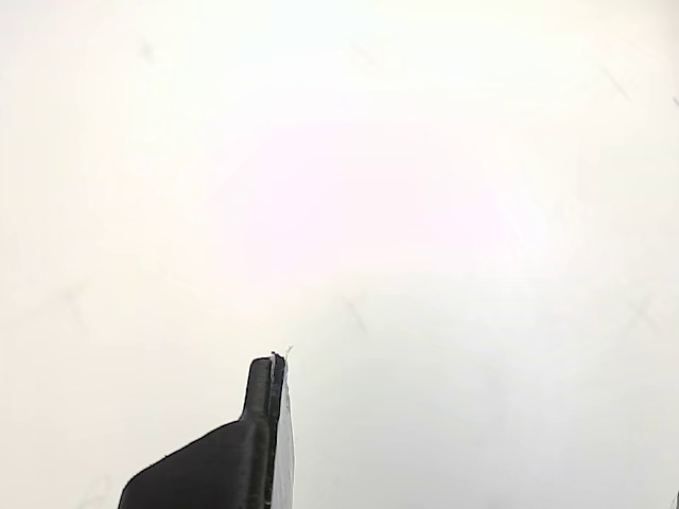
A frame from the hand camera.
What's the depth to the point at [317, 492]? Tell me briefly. 8.8 in from the camera.
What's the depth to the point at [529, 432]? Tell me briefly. 9.0 in from the camera.
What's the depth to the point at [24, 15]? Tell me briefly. 12.2 in from the camera.
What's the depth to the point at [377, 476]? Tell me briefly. 8.8 in from the camera.
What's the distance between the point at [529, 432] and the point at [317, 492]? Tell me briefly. Roughly 2.8 in.
